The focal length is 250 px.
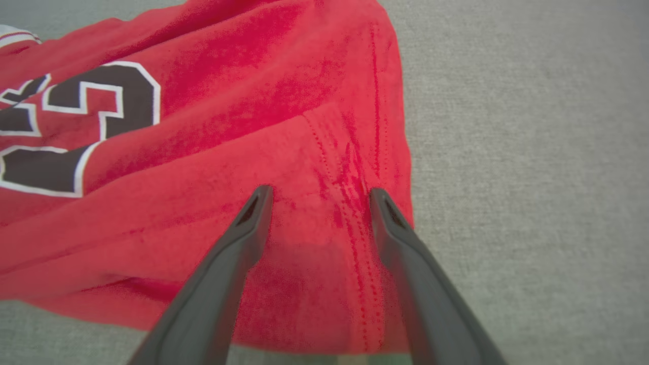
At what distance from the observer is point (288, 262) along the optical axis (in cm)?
10.3

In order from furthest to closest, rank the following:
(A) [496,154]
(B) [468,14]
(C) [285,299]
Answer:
(B) [468,14], (A) [496,154], (C) [285,299]

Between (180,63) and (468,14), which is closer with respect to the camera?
(180,63)

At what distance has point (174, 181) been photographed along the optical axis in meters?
0.10

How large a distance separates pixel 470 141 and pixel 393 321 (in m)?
0.09

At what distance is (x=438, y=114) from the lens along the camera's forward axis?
0.432 ft

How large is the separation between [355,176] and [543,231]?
0.09m

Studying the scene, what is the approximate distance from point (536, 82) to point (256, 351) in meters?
0.20

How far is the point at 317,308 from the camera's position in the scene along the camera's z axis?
0.10 meters

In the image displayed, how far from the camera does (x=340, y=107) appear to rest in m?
0.13

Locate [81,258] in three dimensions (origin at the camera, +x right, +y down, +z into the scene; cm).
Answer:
(-9.6, 3.1, 9.3)

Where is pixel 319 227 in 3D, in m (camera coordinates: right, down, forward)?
(-0.002, 0.021, 0.107)

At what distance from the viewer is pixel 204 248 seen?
0.10 metres

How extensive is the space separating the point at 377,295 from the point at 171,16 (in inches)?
7.38

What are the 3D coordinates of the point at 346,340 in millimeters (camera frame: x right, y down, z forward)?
(8, 63, 95)

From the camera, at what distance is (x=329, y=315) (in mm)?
98

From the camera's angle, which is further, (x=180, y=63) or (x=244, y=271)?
(x=180, y=63)

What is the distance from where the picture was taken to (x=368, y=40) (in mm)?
147

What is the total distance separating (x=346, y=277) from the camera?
0.10 metres

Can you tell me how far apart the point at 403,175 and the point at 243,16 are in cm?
13.3

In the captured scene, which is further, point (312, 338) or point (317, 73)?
point (317, 73)

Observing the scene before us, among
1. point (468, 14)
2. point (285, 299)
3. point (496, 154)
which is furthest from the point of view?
point (468, 14)

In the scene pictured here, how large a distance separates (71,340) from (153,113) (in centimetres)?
10.7
